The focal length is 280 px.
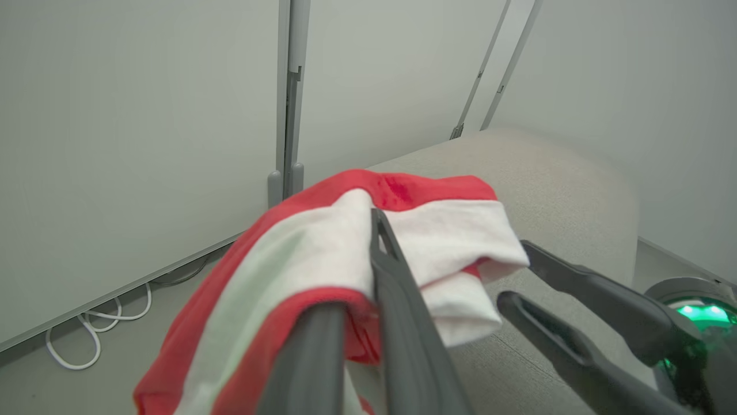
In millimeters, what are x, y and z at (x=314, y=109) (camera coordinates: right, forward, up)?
(-137, 742, 237)

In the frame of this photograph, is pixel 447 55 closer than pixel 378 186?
No

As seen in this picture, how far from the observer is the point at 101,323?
57.6 cm

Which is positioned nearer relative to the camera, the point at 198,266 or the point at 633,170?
the point at 198,266

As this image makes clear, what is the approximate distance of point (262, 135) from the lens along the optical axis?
0.661 m

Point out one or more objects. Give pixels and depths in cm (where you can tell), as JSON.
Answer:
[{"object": "held garment", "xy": [288, 259]}, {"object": "seat", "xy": [563, 178], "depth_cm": 71.9}]

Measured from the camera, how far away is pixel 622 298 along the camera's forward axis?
118mm

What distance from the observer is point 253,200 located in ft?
2.431

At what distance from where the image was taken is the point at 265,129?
25.97 inches

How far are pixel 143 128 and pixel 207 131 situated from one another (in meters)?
0.109

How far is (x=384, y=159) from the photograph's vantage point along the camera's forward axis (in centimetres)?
114.8

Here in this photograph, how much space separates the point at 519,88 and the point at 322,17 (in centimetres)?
105.3

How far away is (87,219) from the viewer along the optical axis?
0.466 metres

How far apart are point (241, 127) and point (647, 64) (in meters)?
1.363

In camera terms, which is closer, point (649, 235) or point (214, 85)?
point (214, 85)

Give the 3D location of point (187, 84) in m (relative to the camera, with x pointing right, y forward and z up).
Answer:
(-0.315, 0.486, 0.201)

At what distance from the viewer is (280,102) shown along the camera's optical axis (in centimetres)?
65.5

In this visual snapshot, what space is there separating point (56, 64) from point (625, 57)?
1545 mm
